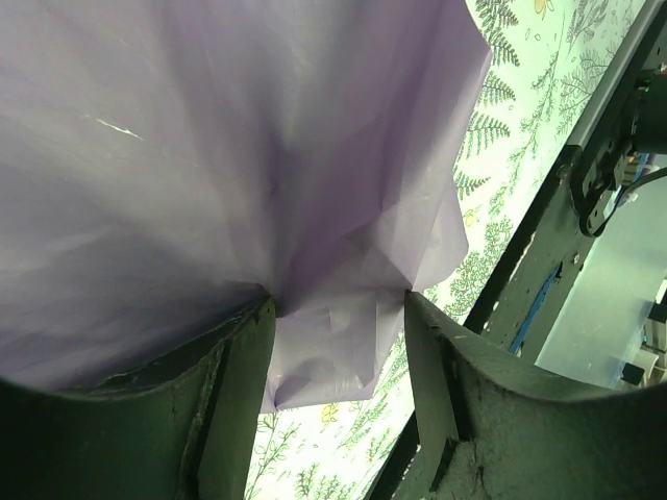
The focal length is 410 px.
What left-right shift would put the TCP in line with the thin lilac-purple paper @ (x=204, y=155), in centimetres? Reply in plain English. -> Should be 3.8 cm left.
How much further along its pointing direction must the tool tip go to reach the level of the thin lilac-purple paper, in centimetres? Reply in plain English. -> The thin lilac-purple paper is 1.8 cm ahead.
